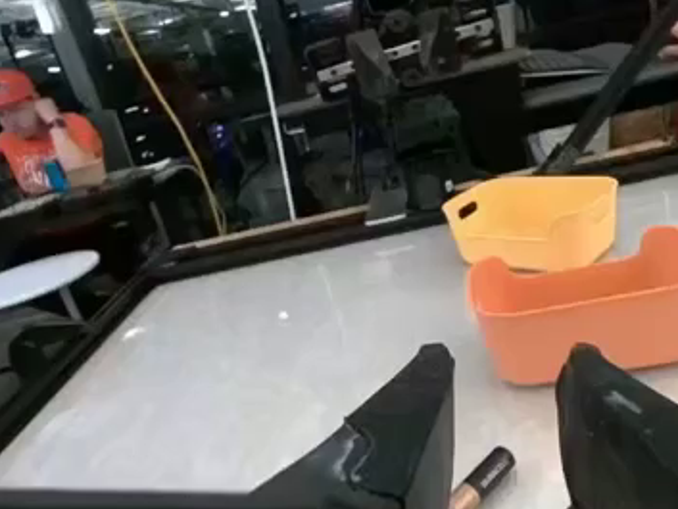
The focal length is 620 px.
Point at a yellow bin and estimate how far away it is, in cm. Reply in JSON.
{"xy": [508, 214], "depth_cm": 65.9}
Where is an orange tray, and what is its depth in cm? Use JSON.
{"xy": [630, 304], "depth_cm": 37.5}
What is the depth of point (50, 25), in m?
2.756
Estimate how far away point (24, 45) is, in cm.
275.8
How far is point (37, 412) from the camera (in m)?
0.532
